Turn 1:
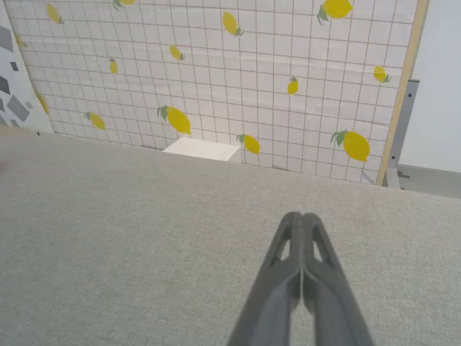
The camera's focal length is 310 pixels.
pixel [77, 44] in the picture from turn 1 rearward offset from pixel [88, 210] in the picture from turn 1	705mm
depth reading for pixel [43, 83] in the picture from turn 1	1230mm
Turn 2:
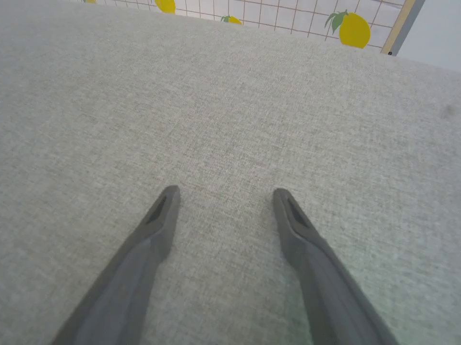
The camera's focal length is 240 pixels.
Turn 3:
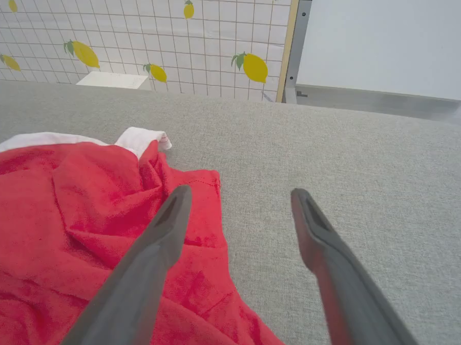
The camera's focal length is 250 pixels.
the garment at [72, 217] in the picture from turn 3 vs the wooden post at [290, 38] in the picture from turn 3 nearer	the garment
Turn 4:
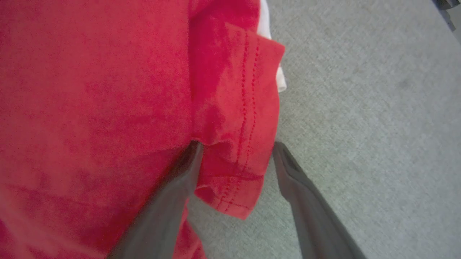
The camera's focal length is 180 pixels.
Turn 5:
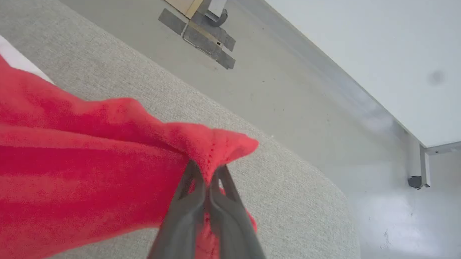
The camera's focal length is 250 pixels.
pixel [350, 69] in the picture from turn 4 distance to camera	106mm
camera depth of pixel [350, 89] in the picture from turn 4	107mm
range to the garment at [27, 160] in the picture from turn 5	129mm
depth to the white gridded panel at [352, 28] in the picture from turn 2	610mm
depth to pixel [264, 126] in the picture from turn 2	136mm
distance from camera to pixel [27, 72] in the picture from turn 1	1234mm
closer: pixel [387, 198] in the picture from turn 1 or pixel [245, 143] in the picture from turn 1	pixel [387, 198] in the picture from turn 1
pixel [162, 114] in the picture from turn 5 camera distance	229mm
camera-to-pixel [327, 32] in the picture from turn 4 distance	101mm
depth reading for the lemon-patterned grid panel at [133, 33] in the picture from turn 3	780mm
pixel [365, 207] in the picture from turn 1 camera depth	359mm
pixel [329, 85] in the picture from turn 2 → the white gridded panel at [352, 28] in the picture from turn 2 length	592mm
